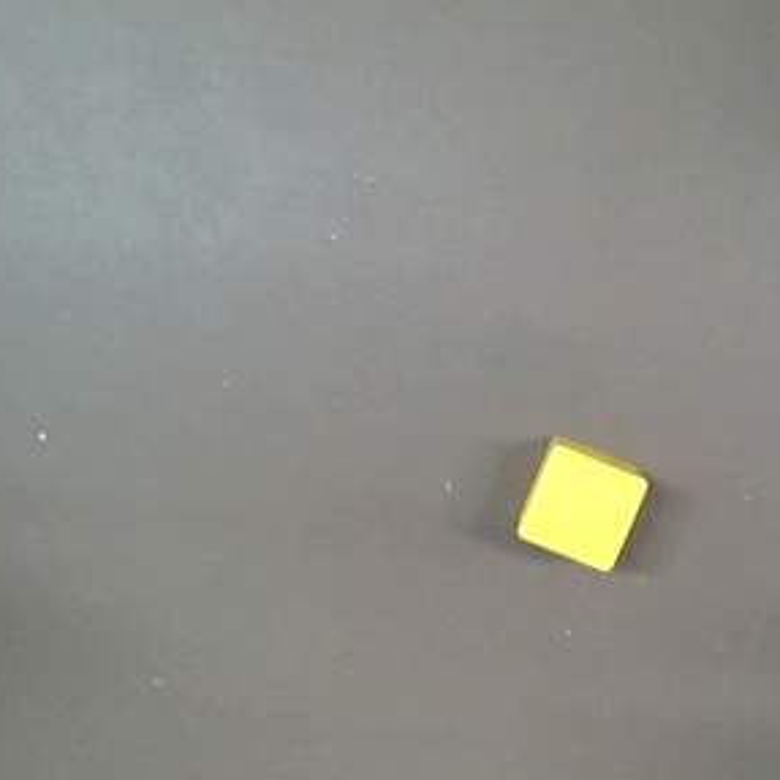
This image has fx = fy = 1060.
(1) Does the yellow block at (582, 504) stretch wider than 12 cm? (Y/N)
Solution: N
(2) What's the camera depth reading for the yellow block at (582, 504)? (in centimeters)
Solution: 51.0 cm
